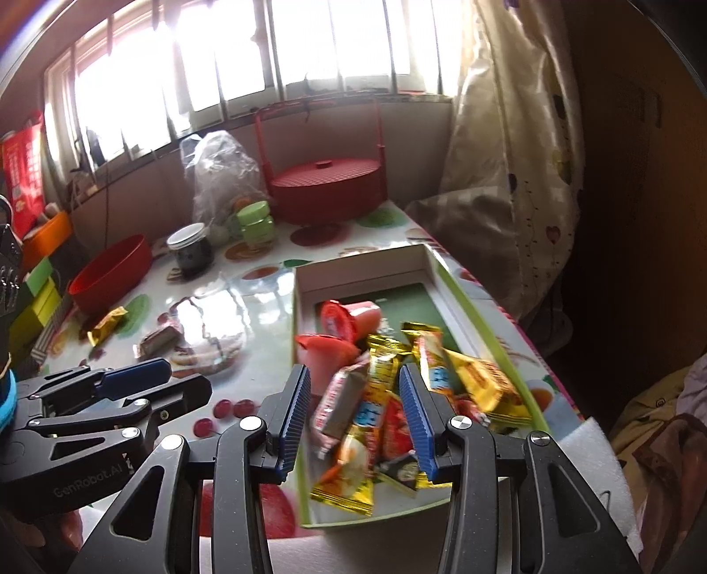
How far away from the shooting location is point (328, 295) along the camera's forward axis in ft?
0.979

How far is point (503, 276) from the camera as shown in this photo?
53.5 centimetres

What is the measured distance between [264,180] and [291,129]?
0.548 feet

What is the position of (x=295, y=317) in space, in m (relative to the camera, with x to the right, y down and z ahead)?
(-0.052, 0.015, 0.243)

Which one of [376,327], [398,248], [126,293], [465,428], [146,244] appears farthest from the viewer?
[146,244]

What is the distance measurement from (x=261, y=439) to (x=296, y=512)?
11.5 centimetres

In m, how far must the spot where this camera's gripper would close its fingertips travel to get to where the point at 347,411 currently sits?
0.047

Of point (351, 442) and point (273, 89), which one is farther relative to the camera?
point (273, 89)

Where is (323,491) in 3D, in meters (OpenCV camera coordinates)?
(-0.017, 0.112, 0.131)

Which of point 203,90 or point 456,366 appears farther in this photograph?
point 203,90

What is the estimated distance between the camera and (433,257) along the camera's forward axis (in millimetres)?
275

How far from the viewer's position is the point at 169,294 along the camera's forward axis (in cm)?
34.9

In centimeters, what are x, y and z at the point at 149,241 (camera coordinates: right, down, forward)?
(-54.2, -15.7, 56.4)

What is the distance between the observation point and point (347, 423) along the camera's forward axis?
159 mm

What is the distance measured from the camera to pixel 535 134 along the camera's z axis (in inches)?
16.03

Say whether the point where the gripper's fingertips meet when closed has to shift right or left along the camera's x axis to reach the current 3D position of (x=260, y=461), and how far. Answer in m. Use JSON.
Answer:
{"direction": "left", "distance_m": 0.028}

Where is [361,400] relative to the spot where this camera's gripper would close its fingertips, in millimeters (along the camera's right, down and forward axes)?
(4, 29, 41)

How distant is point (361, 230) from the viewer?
1.367 ft

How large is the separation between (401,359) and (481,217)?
18.97 inches

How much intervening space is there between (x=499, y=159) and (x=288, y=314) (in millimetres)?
633

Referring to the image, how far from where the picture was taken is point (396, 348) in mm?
214

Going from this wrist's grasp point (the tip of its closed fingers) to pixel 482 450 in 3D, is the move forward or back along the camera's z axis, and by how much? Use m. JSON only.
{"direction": "back", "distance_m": 0.066}

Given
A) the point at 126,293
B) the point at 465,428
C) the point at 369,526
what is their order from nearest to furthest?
1. the point at 465,428
2. the point at 369,526
3. the point at 126,293

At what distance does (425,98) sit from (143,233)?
0.831m

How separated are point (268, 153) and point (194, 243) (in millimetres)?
308

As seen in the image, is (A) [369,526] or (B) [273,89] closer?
(A) [369,526]

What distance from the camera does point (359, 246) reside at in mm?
378
